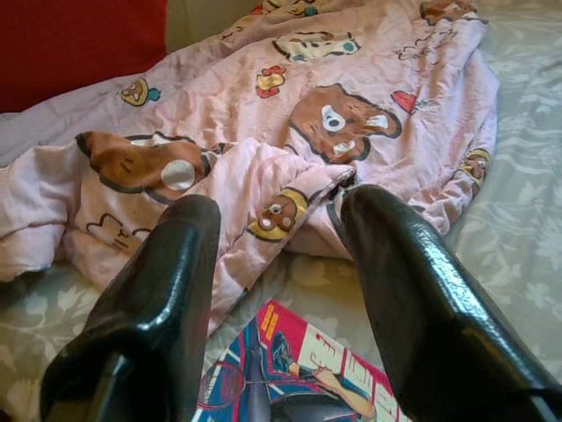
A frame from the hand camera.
Please report the distance between the lens and the surface at 248,288. Spell it out.
thirty-nine centimetres
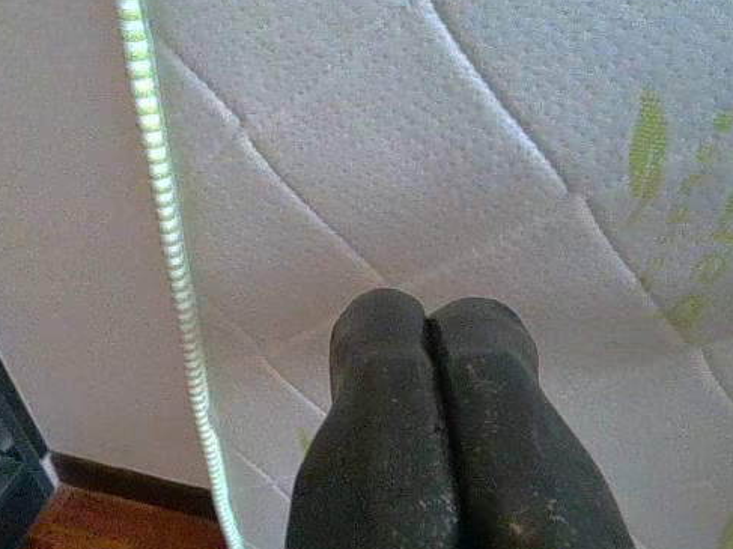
Please report the distance between the lens and the surface at 336,227. Spell it out.
twenty-nine centimetres
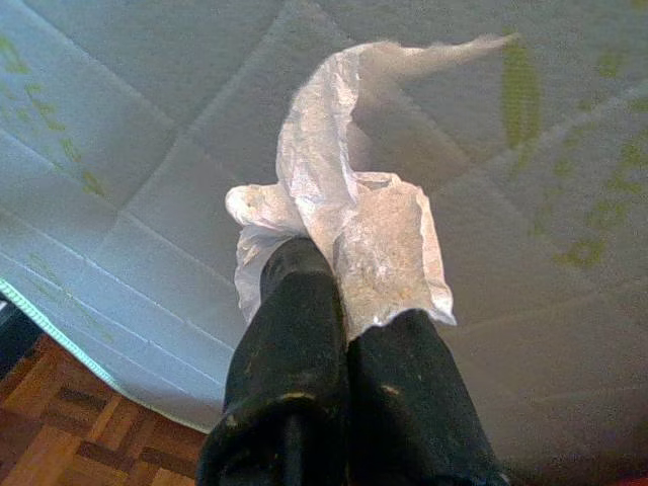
Please report the distance between the lens and the surface at 486,154. Spell it out.
seventeen centimetres
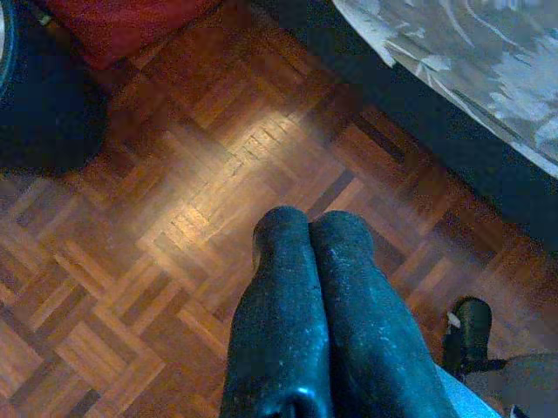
Please report the distance between the lens and the surface at 121,19. Spell it out.
fifty-eight centimetres
